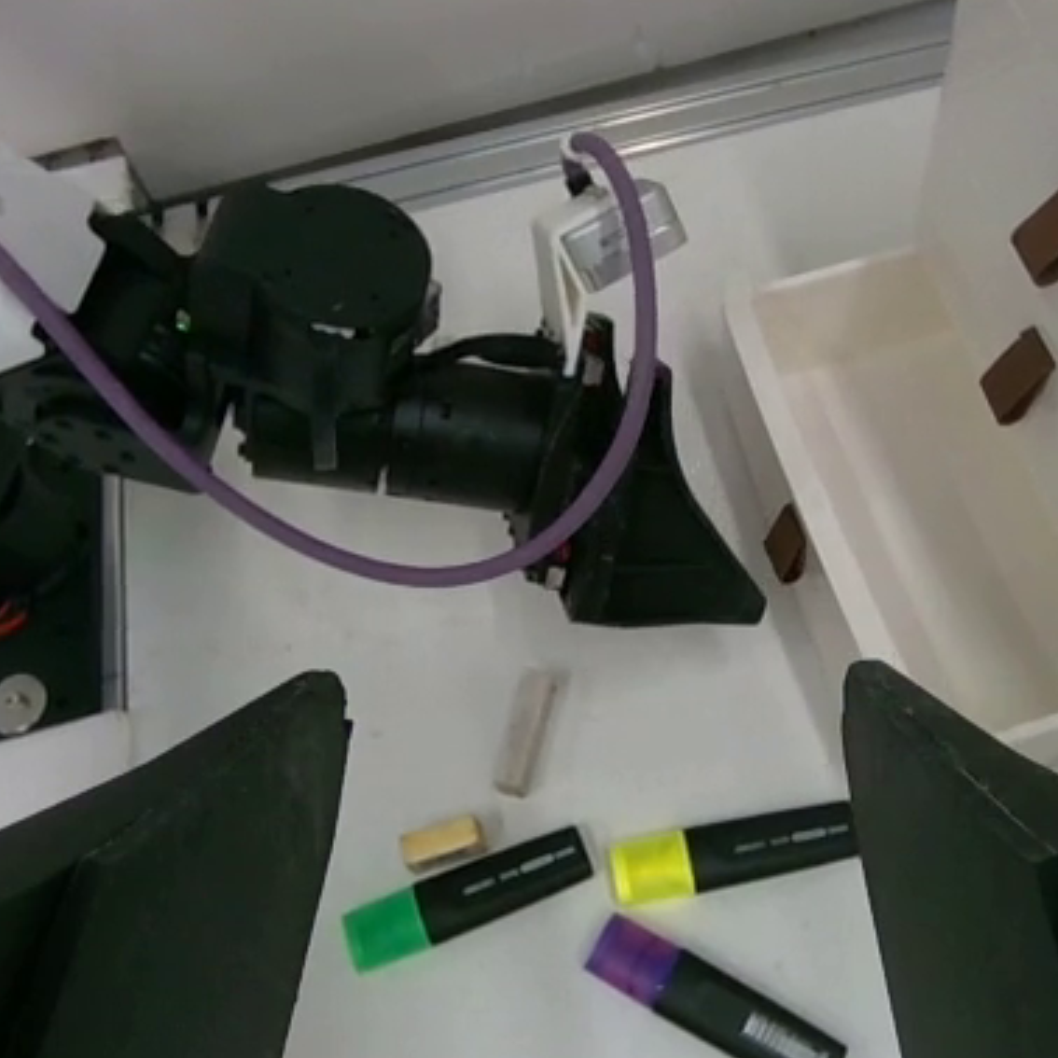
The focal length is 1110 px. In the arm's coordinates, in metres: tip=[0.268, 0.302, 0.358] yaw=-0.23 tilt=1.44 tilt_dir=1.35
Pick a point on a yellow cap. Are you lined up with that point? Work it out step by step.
Yellow cap: at (647, 863)
Where the gripper would land if lowered vertically: (665, 1052)
Gap right in the image ≈ -0.006 m
Gap up in the image ≈ 0.069 m
Image right, in the arm's axes = (cos(yaw), sin(yaw)) = (cos(-0.23), sin(-0.23)) = (0.974, -0.228)
Image up, in the arm's axes = (-sin(yaw), cos(yaw)) = (0.228, 0.974)
Move = gap right × image right + gap up × image up = -0.006 × (0.974, -0.228) + 0.069 × (0.228, 0.974) = (0.010, 0.069) m
Goal = tip + move = (0.268, 0.302) + (0.010, 0.069) = (0.278, 0.371) m
Distance to move = √(0.010² + 0.069²) = 0.070 m
Lined up (within 0.02 m)? 0.070 ≥ 0.02, so no
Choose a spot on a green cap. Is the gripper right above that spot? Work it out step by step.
Green cap: at (382, 930)
Where the gripper would land if lowered vertically: (665, 1052)
Gap right in the image ≈ -0.114 m
Gap up in the image ≈ 0.045 m
Image right, in the arm's axes = (cos(yaw), sin(yaw)) = (cos(-0.23), sin(-0.23)) = (0.974, -0.228)
Image up, in the arm's axes = (-sin(yaw), cos(yaw)) = (0.228, 0.974)
Move = gap right × image right + gap up × image up = -0.114 × (0.974, -0.228) + 0.045 × (0.228, 0.974) = (-0.101, 0.070) m
Goal = tip + move = (0.268, 0.302) + (-0.101, 0.070) = (0.167, 0.372) m
Distance to move = √((-0.101)² + 0.070²) = 0.123 m
Lined up (within 0.02 m)? 0.123 ≥ 0.02, so no
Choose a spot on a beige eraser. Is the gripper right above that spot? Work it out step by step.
Beige eraser: at (449, 841)
Where the gripper would land if lowered vertically: (665, 1052)
Gap right in the image ≈ -0.088 m
Gap up in the image ≈ 0.079 m
Image right, in the arm's axes = (cos(yaw), sin(yaw)) = (cos(-0.23), sin(-0.23)) = (0.974, -0.228)
Image up, in the arm's axes = (-sin(yaw), cos(yaw)) = (0.228, 0.974)
Move = gap right × image right + gap up × image up = -0.088 × (0.974, -0.228) + 0.079 × (0.228, 0.974) = (-0.068, 0.097) m
Goal = tip + move = (0.268, 0.302) + (-0.068, 0.097) = (0.200, 0.399) m
Distance to move = √((-0.068)² + 0.097²) = 0.118 m
Lined up (within 0.02 m)? 0.118 ≥ 0.02, so no
